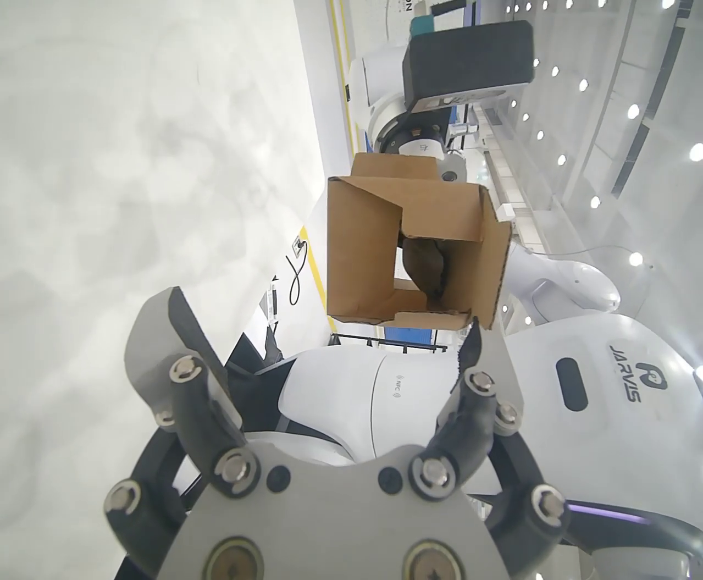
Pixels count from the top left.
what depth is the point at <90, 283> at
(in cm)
It's 19.3 cm away.
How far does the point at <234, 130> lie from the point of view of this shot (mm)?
Around 347 mm.
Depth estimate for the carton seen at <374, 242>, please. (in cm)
The depth is 13.8 cm.
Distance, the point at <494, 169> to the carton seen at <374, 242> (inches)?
Around 287.1 in.
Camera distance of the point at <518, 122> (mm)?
6108 mm.
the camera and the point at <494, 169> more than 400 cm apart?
yep
